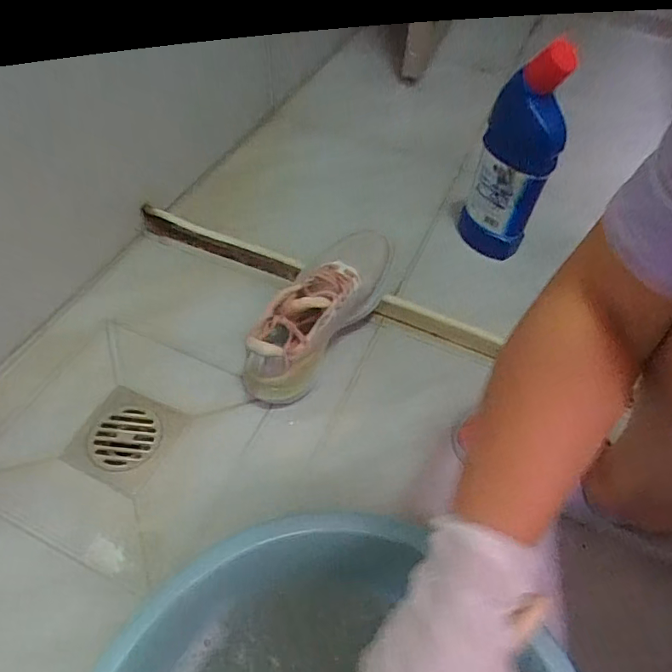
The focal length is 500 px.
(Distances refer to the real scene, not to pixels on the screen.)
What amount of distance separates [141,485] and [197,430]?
0.259 feet

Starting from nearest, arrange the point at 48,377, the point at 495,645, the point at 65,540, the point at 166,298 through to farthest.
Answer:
the point at 495,645, the point at 65,540, the point at 48,377, the point at 166,298

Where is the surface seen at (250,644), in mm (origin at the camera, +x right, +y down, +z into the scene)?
(-68, 246, 398)

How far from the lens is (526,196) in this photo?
681mm

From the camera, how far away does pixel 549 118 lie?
1.950 ft

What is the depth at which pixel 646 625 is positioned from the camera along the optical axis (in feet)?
1.539

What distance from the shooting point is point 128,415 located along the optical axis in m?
0.570

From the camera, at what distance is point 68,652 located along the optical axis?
1.487ft

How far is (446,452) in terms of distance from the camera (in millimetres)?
556

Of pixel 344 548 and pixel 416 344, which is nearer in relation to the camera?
pixel 344 548

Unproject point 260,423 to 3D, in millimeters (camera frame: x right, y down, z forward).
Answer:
(-86, 100, 572)

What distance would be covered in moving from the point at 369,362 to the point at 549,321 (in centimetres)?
33.5

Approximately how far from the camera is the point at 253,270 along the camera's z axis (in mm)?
716

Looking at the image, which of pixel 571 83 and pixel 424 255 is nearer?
pixel 571 83

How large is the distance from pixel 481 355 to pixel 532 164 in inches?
9.96

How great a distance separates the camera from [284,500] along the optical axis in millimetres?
532

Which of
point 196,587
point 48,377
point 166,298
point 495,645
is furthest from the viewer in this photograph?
point 166,298

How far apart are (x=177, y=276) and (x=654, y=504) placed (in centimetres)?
63.2

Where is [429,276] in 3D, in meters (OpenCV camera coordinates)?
(0.140, -0.090, 0.748)

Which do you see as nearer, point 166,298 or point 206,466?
point 206,466

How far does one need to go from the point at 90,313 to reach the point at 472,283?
1.770 feet

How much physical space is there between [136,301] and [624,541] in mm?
627

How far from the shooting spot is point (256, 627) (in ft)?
1.312
